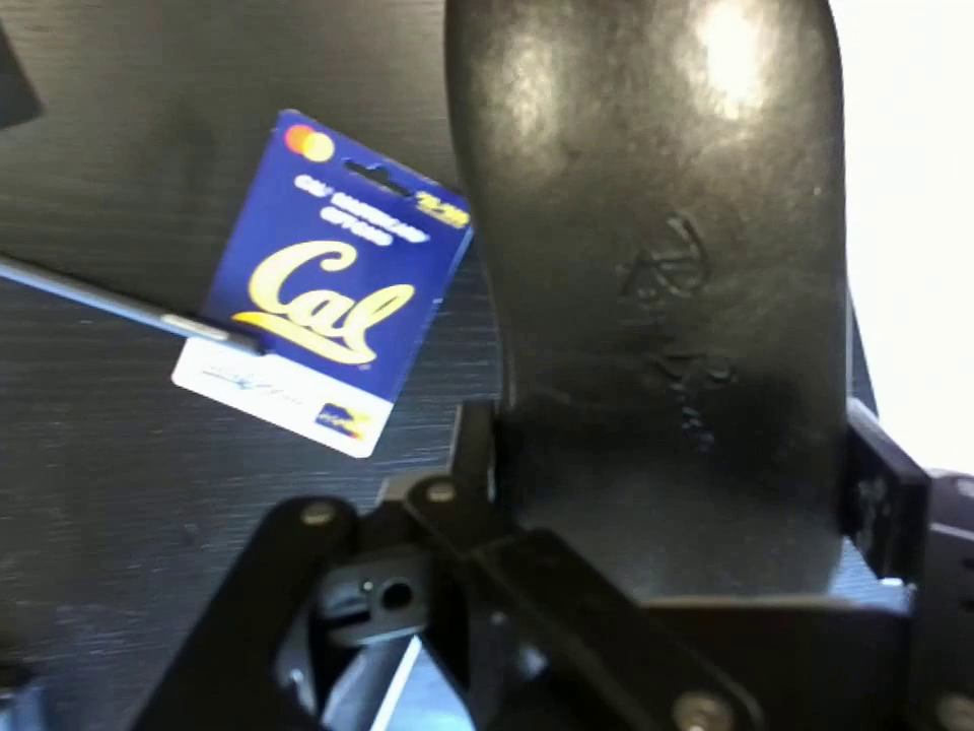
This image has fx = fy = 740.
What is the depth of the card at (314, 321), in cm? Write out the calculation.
Actual size ≈ 13.4 cm
Opposite edges: (273, 423), (383, 156)
Size in the image = √((383 − 273)² + (423 − 156)²) = 289 px
Distance = focal length × actual size ÷ size in the image = 740 × 13.4 ÷ 289 = 34.3 cm
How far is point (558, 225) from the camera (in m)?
0.132
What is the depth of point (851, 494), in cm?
14.7
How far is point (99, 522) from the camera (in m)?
0.356
